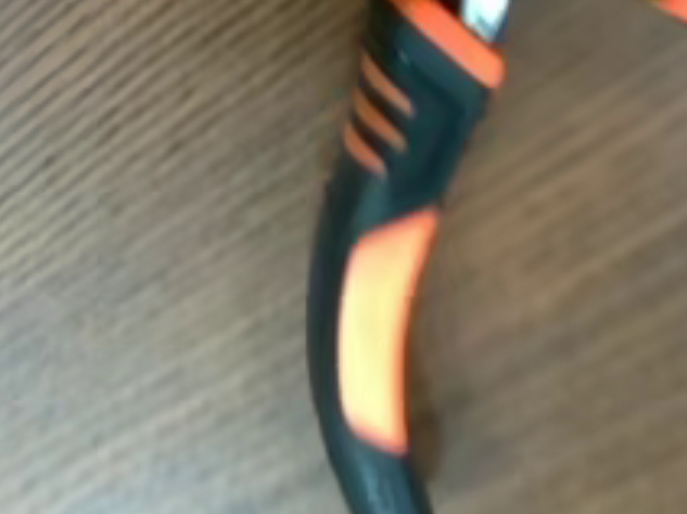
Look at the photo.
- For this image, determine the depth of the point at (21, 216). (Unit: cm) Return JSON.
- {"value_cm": 15.1}
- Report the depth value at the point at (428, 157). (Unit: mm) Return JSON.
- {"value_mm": 131}
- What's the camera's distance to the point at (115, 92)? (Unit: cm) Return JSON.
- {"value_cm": 14.2}
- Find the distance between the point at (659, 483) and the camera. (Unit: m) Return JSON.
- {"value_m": 0.178}
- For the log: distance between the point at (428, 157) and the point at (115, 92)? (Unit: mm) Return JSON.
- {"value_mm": 44}
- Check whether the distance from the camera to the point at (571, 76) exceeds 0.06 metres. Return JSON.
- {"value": true}
